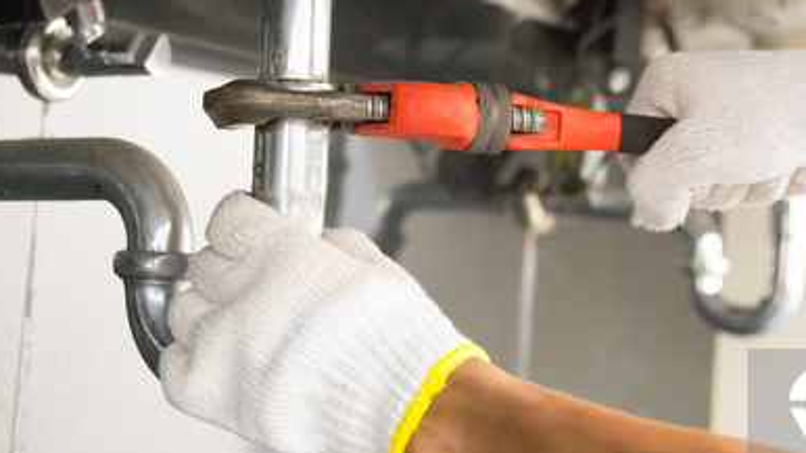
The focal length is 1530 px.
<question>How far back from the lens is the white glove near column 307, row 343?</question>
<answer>0.662m</answer>
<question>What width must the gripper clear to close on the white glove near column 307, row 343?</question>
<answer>0.102m</answer>
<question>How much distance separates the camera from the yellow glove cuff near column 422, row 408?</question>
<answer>0.652m</answer>
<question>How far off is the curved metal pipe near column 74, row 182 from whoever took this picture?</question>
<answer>0.756m</answer>
